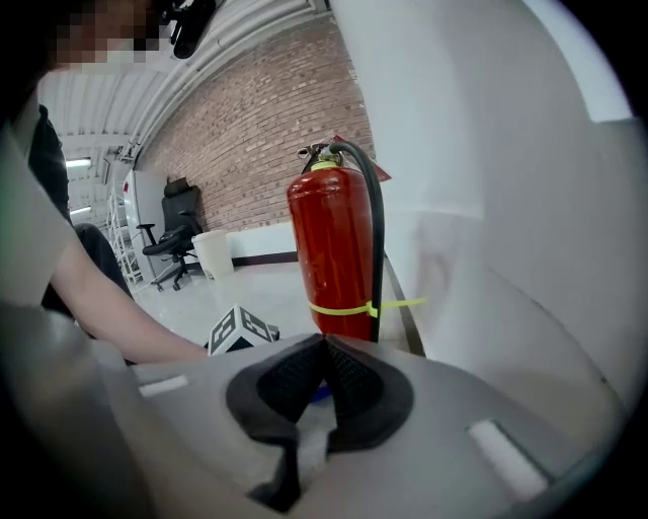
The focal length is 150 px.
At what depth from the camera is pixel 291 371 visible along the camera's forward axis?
2.88 inches

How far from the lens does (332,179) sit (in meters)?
0.175

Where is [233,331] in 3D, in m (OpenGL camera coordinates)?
(-0.105, -0.081, -0.147)

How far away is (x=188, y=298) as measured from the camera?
848mm

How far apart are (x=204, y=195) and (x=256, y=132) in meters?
0.935

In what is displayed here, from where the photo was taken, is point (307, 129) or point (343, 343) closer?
point (343, 343)

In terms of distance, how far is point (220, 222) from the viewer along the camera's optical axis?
1.441 metres

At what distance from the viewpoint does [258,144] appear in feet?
3.527

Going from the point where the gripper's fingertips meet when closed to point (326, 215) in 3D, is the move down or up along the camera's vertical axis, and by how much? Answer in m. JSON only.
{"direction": "up", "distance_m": 0.109}

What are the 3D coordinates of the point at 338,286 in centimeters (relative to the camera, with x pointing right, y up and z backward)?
(1.7, -3.7, -21.2)

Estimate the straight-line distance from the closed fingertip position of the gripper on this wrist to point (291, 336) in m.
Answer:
0.426

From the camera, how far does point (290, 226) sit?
1.234 meters

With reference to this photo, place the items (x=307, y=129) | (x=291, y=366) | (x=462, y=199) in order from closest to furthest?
(x=291, y=366)
(x=462, y=199)
(x=307, y=129)

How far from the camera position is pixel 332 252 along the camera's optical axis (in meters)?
0.200

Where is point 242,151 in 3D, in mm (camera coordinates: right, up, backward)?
(-770, 996, -1126)

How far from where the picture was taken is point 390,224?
0.708 metres

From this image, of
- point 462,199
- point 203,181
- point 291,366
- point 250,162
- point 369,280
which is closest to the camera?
point 291,366

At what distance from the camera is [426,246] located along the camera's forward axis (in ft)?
0.855

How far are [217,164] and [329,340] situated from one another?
1.903m

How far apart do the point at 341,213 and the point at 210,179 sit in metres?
1.881

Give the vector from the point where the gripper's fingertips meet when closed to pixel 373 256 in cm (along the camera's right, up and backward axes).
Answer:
(6.3, 5.7, -7.3)

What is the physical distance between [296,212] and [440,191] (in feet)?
0.723

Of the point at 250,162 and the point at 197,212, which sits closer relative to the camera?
the point at 250,162

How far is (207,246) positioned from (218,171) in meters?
0.826

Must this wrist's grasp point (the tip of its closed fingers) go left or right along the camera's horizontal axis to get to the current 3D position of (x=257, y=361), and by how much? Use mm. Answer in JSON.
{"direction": "left", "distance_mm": 27}

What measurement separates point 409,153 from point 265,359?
0.450 metres
